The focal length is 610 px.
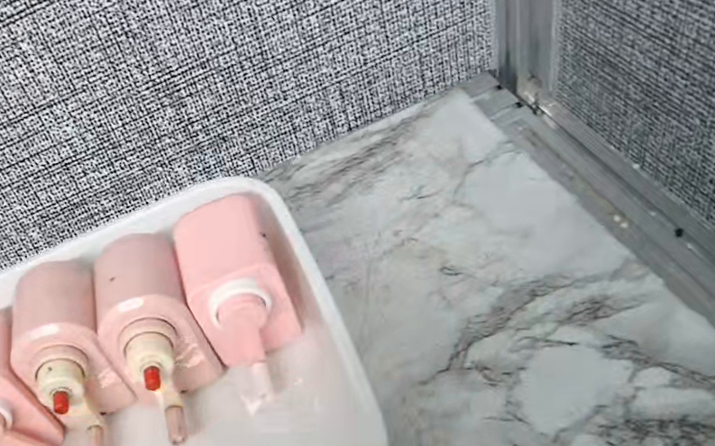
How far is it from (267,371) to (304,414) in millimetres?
33

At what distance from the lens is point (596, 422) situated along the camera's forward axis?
1.075ft

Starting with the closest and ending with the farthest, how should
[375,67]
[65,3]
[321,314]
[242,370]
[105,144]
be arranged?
[321,314] → [242,370] → [65,3] → [105,144] → [375,67]

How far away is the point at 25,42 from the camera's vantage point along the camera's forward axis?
42.2cm

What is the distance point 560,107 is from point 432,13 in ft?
0.42

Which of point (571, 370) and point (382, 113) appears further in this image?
point (382, 113)

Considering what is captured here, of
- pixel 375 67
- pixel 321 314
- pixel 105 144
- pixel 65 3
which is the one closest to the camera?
pixel 321 314

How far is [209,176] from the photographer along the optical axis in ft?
1.74

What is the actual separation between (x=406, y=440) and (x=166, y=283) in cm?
15.3

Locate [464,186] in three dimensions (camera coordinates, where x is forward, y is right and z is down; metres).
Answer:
(0.462, 0.070, -0.023)

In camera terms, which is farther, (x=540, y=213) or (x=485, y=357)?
(x=540, y=213)

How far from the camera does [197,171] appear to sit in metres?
0.53

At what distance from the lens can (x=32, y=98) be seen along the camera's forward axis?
44.3 cm

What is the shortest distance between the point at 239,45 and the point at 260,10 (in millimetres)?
29

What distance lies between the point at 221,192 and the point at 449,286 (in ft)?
0.51

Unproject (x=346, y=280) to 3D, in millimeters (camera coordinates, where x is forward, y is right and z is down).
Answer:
(419, -10, 37)

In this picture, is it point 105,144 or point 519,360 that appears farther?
point 105,144

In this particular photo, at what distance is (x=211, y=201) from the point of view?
0.36 m

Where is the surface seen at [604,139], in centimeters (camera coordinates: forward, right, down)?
(54.2, 18.5, -5.8)

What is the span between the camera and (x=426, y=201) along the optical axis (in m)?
0.46

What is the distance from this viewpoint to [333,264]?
432 millimetres

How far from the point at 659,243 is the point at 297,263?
0.23 m

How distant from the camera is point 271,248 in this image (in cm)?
36.6
